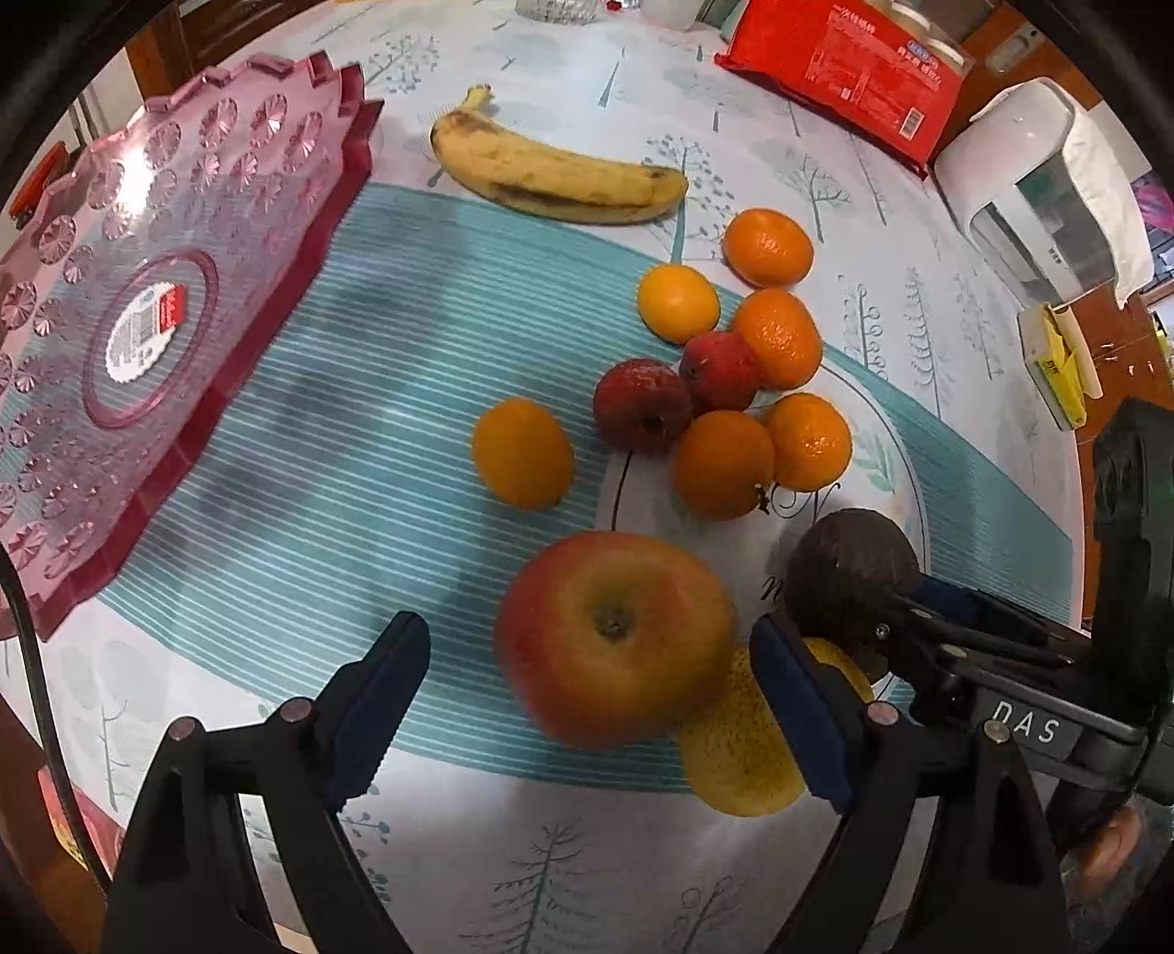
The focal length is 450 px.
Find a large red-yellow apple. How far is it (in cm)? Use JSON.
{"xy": [613, 637], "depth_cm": 10.9}
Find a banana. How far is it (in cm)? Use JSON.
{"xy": [511, 170], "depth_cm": 15.6}
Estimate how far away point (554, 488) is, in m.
0.143
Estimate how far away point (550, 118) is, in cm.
20.2
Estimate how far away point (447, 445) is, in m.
0.157
